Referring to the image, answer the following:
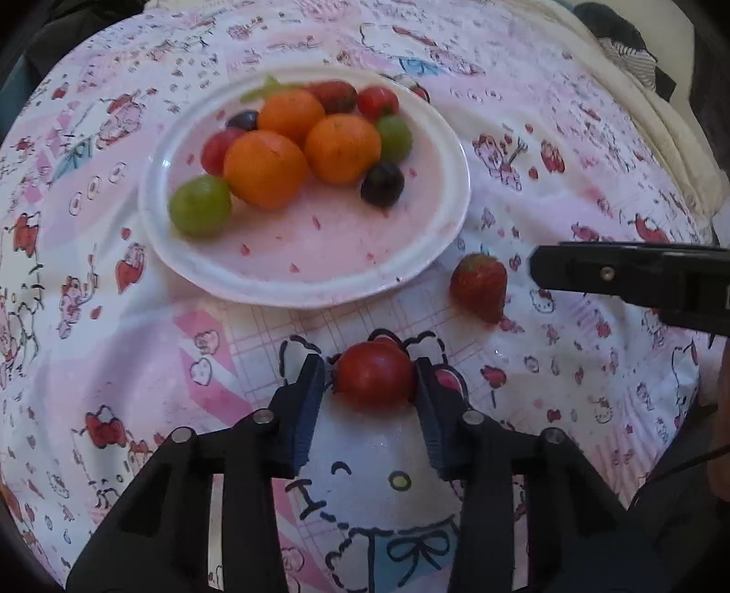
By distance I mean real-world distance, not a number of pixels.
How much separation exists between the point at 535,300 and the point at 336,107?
177mm

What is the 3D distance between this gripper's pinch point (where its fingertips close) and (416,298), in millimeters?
41

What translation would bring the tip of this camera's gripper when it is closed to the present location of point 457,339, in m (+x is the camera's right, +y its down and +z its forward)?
(0.046, -0.011, 0.004)

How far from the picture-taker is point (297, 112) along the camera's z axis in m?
0.137

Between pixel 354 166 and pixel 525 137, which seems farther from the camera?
pixel 525 137

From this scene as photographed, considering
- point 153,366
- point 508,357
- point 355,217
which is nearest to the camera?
point 153,366

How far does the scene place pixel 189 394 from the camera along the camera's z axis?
0.102 metres

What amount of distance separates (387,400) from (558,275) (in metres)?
0.086

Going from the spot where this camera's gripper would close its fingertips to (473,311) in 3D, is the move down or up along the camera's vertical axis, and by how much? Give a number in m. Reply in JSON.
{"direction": "up", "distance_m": 0.025}

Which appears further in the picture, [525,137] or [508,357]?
[525,137]

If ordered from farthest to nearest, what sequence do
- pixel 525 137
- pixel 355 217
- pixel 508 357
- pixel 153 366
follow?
pixel 525 137
pixel 355 217
pixel 508 357
pixel 153 366

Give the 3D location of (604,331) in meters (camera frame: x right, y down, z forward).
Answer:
(0.159, 0.026, 0.136)

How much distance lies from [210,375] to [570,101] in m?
0.477

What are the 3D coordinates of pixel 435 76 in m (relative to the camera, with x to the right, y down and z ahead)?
(0.062, -0.195, 0.193)

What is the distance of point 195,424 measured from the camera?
0.322 feet

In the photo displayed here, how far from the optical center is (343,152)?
13.3 centimetres

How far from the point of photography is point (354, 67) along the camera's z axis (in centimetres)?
17.2

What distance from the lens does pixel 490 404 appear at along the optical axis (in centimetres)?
11.8

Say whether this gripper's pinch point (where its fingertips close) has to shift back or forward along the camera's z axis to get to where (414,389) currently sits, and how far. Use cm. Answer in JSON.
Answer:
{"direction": "back", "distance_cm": 2.0}

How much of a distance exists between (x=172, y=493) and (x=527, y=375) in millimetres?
154

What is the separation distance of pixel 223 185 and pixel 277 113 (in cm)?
5.9

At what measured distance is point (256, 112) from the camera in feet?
0.487

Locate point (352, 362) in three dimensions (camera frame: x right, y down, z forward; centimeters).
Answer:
(-0.6, 2.8, 11.0)

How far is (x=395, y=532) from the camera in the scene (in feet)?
0.274

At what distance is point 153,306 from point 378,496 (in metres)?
0.133

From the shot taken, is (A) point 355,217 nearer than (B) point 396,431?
No

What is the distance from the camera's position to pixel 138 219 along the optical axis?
0.122m
